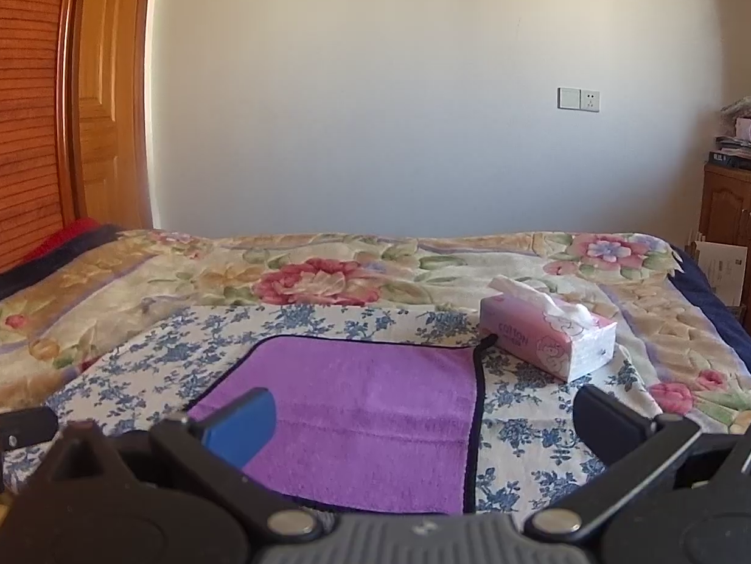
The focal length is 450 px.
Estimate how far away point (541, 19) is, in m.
1.51
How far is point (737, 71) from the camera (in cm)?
144.4
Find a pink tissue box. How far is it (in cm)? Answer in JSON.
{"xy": [557, 345], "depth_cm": 47.7}
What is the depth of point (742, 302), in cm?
134.1
